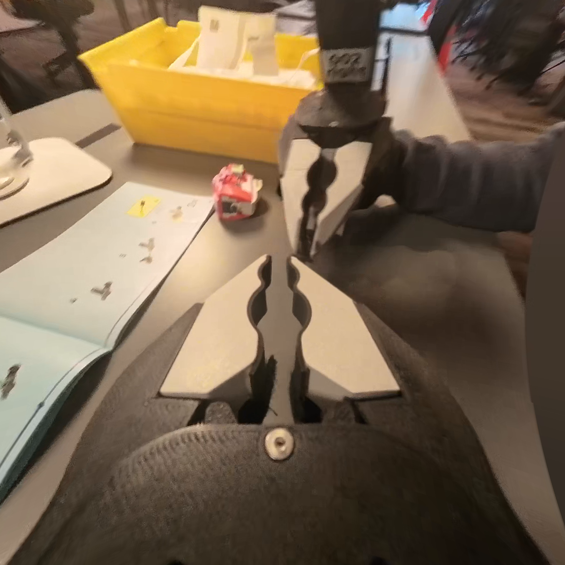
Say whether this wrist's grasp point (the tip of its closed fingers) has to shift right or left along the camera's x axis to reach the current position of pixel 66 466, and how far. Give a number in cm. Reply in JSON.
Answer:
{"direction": "left", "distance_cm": 12.5}

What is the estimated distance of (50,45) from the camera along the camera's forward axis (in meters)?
2.850

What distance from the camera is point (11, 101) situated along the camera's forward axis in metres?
1.839

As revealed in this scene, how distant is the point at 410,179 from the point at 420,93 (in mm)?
532

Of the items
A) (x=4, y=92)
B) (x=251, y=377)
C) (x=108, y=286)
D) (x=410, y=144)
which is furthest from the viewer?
(x=4, y=92)

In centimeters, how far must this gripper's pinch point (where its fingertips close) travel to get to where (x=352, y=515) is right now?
12.5

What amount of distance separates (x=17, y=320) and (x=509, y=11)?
17.086 ft

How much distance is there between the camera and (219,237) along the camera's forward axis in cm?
25.7

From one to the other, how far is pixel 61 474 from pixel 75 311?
0.110 meters

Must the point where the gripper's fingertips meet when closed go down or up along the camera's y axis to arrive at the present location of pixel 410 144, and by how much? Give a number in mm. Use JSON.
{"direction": "up", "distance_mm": 132}

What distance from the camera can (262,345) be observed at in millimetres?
78

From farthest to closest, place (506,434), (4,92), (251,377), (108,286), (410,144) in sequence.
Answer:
1. (4,92)
2. (410,144)
3. (108,286)
4. (506,434)
5. (251,377)

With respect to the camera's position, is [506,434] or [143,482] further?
[506,434]

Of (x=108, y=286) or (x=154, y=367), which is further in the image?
(x=108, y=286)

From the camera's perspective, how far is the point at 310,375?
0.229 ft

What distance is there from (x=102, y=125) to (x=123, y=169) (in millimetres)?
156

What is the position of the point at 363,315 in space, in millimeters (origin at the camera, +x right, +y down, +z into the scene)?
(31, 13, 90)

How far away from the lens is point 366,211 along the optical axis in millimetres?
305

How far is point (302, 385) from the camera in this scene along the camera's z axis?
0.566ft

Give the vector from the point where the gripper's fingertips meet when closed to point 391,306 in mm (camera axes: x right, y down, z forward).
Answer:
(101, 37, 67)

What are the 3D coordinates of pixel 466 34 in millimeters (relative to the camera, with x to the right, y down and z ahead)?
(2889, -3890, 3715)

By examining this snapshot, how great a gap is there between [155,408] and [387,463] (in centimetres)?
5.5

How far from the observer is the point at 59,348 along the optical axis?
16.4 centimetres

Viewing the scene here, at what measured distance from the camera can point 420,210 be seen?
11.54 inches

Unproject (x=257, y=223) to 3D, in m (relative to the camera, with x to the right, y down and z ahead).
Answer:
(-0.029, -0.069, 0.275)

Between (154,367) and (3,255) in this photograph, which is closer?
(154,367)

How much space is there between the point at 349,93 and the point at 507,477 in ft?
0.987
